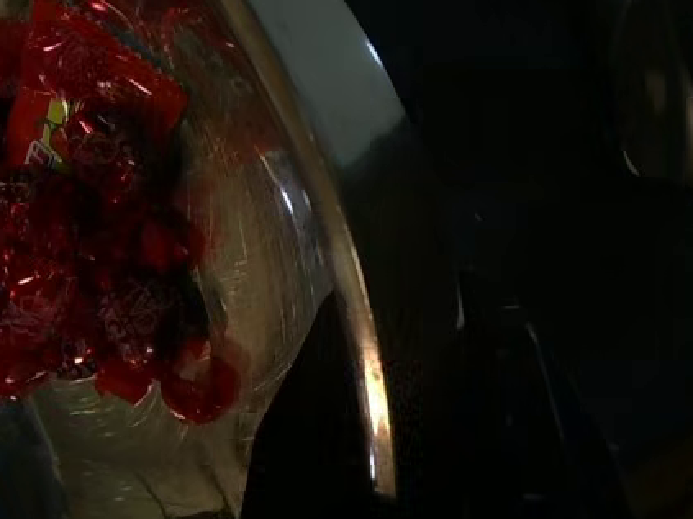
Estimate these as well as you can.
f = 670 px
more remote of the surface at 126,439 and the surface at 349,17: The surface at 126,439.
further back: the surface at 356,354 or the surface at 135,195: The surface at 135,195.
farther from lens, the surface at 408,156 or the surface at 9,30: The surface at 9,30.
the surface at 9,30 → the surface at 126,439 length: 9.9 cm.
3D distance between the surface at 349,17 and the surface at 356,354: 3.8 cm.
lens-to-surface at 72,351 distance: 15.6 cm.
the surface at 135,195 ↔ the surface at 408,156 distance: 8.7 cm.
